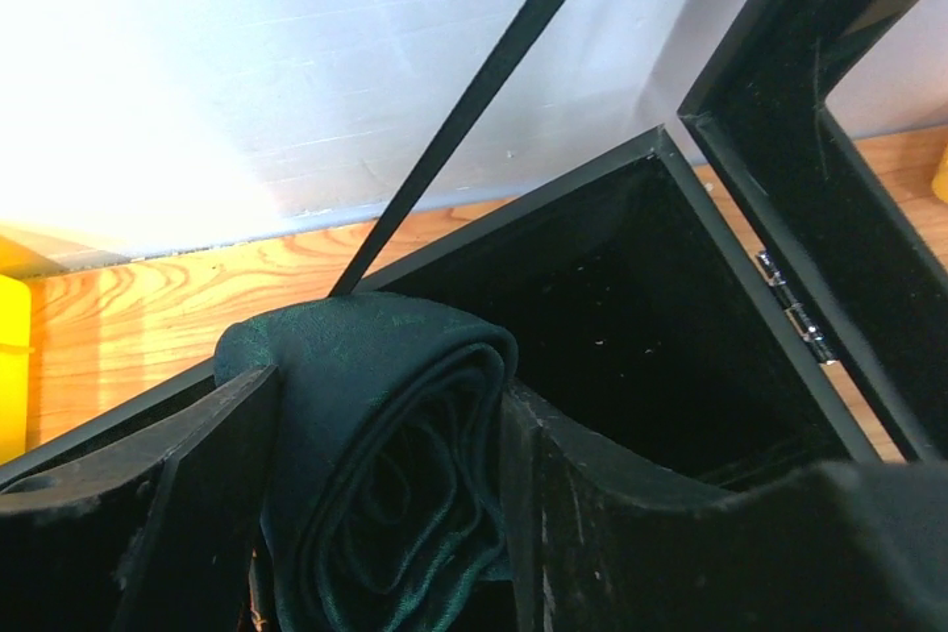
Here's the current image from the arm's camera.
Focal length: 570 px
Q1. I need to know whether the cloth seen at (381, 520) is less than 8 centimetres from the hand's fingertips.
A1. yes

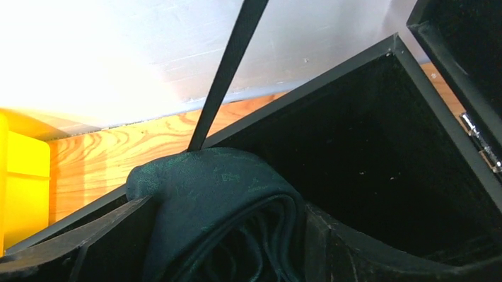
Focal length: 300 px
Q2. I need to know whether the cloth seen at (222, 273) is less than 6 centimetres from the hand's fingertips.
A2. yes

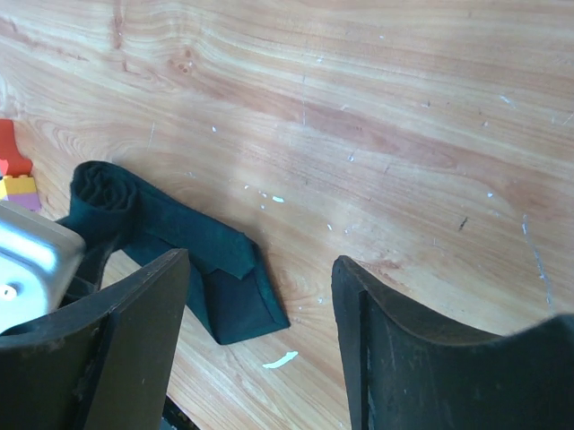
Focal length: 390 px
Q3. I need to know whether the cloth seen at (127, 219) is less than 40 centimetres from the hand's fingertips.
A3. yes

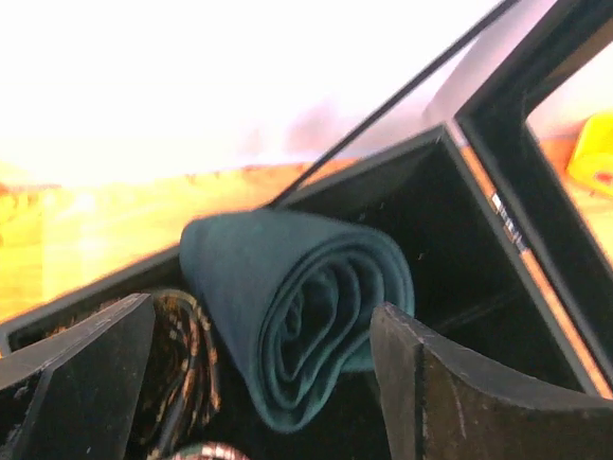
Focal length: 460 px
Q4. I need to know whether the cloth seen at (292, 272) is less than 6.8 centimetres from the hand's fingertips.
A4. yes

